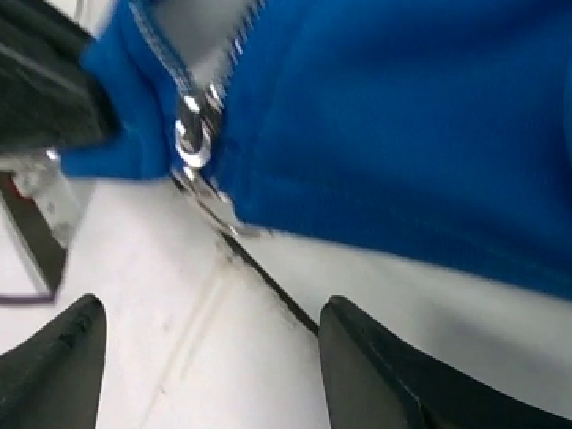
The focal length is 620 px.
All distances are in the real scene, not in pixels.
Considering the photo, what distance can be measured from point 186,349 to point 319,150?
7.62 inches

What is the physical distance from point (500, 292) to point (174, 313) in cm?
15.9

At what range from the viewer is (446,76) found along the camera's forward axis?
105 millimetres

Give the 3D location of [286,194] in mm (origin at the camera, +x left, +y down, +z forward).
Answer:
(0, -4, 121)

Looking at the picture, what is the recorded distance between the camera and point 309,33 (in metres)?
0.10

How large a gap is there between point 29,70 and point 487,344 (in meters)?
0.15

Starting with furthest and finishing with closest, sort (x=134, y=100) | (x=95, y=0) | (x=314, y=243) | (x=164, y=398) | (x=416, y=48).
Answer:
(x=95, y=0), (x=164, y=398), (x=314, y=243), (x=134, y=100), (x=416, y=48)

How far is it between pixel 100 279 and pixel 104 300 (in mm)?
14

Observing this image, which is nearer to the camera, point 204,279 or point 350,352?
point 350,352

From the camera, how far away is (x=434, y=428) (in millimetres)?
76

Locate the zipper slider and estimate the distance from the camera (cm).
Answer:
(196, 130), 12.2 cm

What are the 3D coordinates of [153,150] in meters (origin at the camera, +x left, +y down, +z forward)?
(0.029, -0.014, 0.132)

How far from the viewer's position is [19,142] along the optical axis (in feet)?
0.46

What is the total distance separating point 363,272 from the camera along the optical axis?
0.743 feet

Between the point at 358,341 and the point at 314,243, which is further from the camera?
the point at 314,243

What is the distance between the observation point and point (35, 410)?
87mm

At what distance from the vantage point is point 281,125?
0.11 metres

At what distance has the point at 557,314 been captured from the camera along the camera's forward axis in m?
0.18
